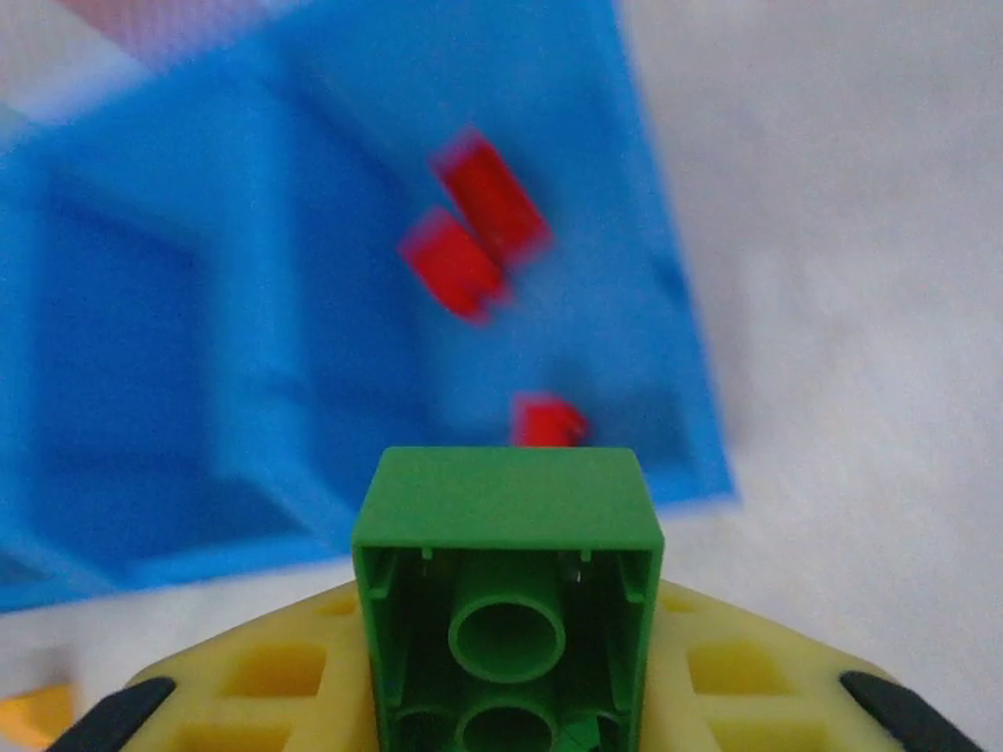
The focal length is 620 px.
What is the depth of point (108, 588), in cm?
30.3
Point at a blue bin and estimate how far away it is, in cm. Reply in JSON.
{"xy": [224, 343], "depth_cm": 38.2}
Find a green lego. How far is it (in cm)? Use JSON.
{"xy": [510, 563], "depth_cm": 7.0}
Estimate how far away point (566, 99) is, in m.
0.325
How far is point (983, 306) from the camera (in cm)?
24.9
